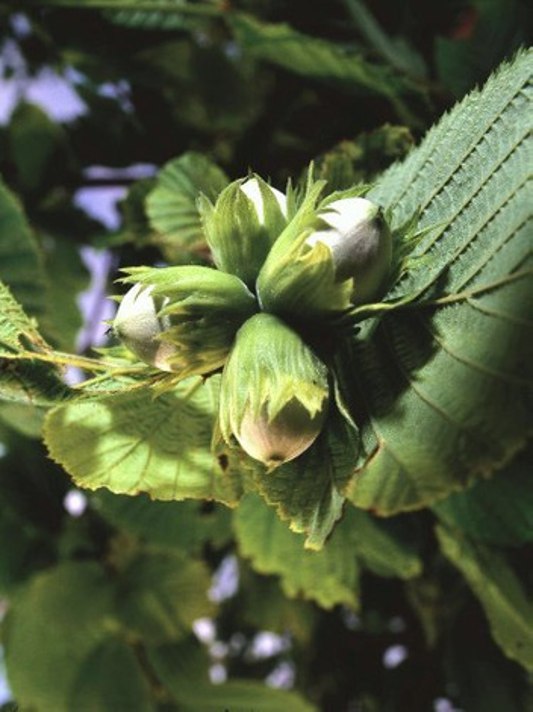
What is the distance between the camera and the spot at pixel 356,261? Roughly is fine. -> 21 cm
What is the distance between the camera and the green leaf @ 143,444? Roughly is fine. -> 25 cm
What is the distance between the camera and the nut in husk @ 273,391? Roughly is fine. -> 20 cm
